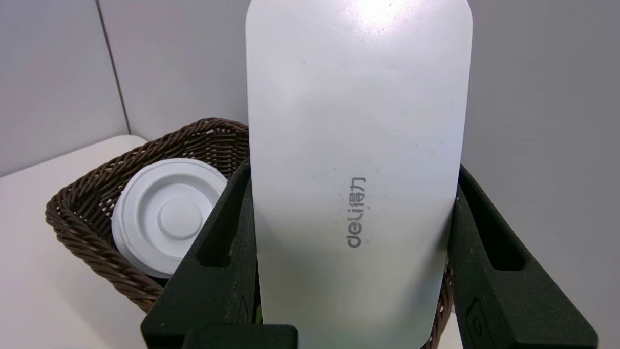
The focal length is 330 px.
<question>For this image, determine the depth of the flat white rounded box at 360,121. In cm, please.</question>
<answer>Approximately 9.3 cm.</answer>
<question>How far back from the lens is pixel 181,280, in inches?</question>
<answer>Its depth is about 2.9 in.</answer>
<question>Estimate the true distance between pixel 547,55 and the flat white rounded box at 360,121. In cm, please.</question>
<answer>Estimated: 18.5 cm.</answer>
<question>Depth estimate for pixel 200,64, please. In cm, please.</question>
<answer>39.5 cm.</answer>
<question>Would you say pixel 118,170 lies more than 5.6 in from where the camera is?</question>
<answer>yes</answer>
